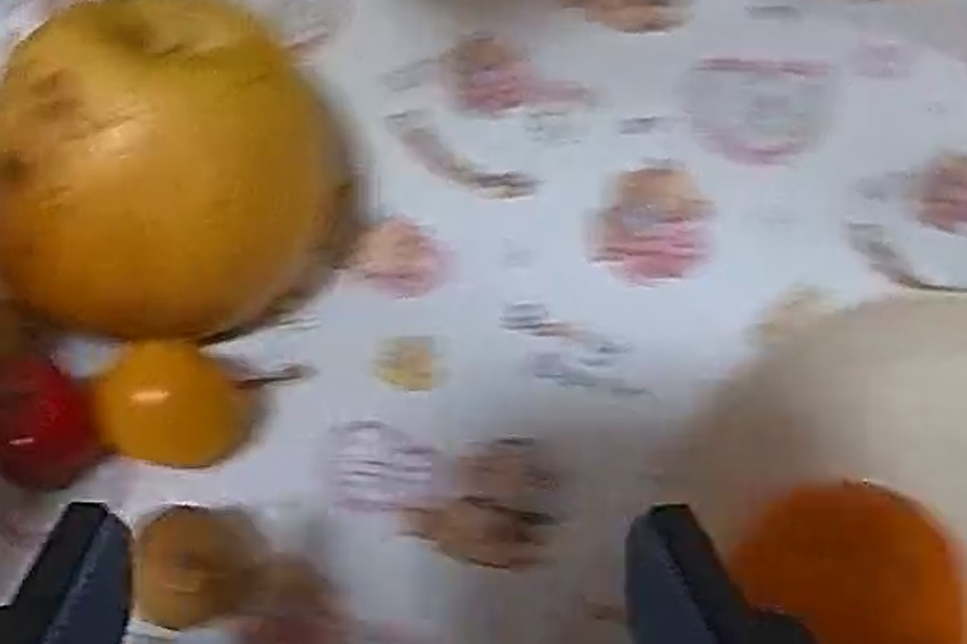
**Question:** Relative to the big yellow fruit located at 160,169, is steering to the left a move away from or toward it?
**Answer:** toward

**Question:** Viewed upside down, would the big yellow fruit located at 160,169 look higher in the photo than the small yellow fruit located at 169,401?
**Answer:** no

**Question:** Taking the top-left corner as the origin, which would have the maximum y pixel coordinate, the big yellow fruit located at 160,169 or the small yellow fruit located at 169,401?
**Answer:** the small yellow fruit

